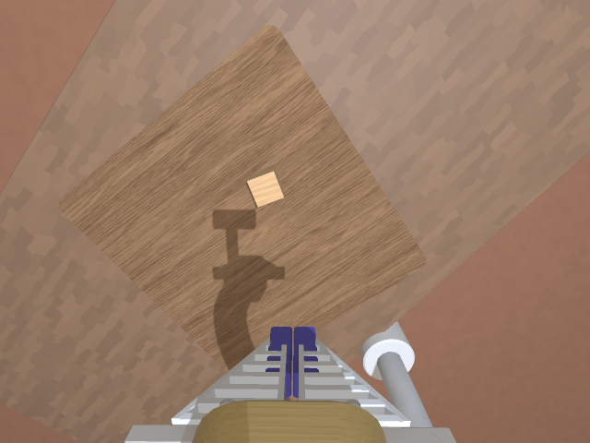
What's the depth to the cube @ 265,186?
A: 9.4 inches
B: 27.3 inches
C: 5.5 inches
D: 16.1 inches
Answer: D: 16.1 inches
What's the depth to the point at 120,260?
A: 18.9 inches
B: 9.5 inches
Answer: A: 18.9 inches
What's the depth to the point at 301,188?
A: 34.7 inches
B: 17.7 inches
C: 9.0 inches
D: 68.1 inches
Answer: B: 17.7 inches
What's the depth to the point at 112,284?
A: 29.3 inches
B: 19.5 inches
Answer: B: 19.5 inches
What's the depth to the point at 28,297?
A: 19.7 inches
B: 9.0 inches
Answer: A: 19.7 inches
What's the depth to the point at 522,49?
A: 11.1 inches
B: 15.7 inches
Answer: B: 15.7 inches
